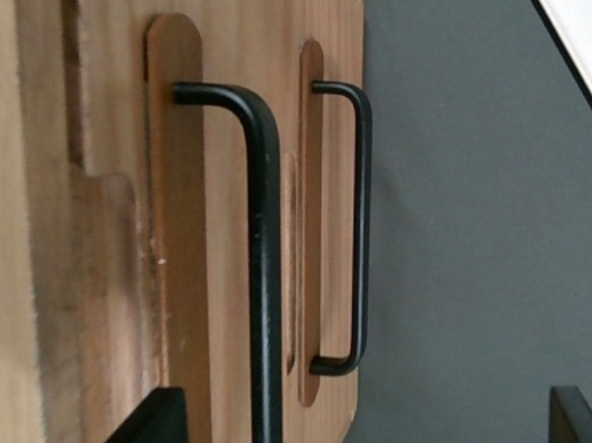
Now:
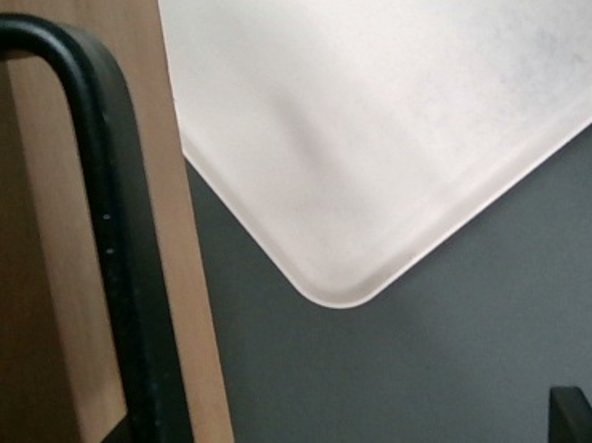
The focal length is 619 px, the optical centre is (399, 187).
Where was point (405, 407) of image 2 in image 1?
out of view
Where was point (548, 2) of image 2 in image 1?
out of view
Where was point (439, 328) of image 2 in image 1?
out of view
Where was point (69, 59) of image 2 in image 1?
moved
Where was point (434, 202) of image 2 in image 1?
out of view
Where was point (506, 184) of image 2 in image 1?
out of view
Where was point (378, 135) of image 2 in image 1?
out of view
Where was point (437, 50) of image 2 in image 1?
out of view
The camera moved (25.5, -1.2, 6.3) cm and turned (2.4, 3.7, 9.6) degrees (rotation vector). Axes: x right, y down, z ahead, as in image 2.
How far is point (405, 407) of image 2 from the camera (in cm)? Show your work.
Same point in image 1: out of view, so can't triangulate
Depth by eye ≈ 39.7 cm
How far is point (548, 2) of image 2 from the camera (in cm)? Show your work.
Same point in image 1: out of view, so can't triangulate
Depth by eye ≈ 35.5 cm
